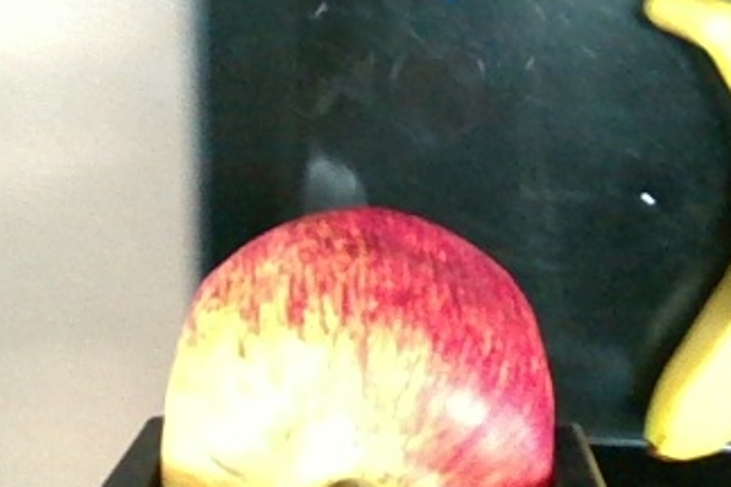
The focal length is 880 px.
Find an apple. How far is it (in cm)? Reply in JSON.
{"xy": [358, 440], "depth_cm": 12.7}
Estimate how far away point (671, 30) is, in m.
0.341
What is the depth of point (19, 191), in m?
0.376
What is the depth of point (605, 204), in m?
0.359
